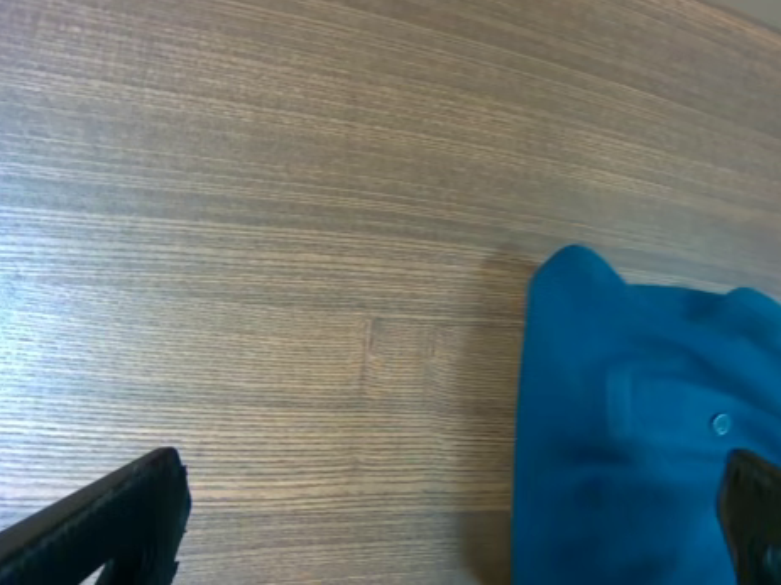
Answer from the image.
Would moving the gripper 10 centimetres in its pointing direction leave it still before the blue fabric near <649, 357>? yes
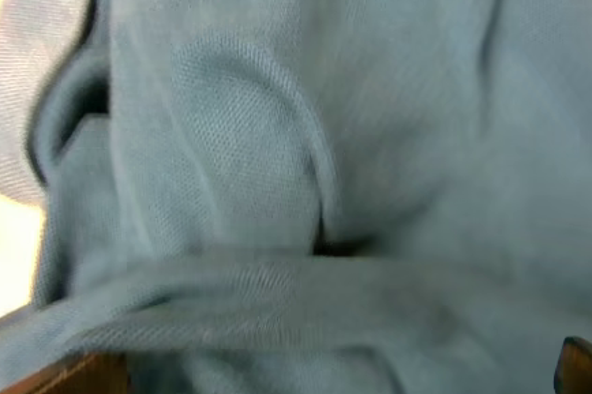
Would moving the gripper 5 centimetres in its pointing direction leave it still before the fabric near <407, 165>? yes
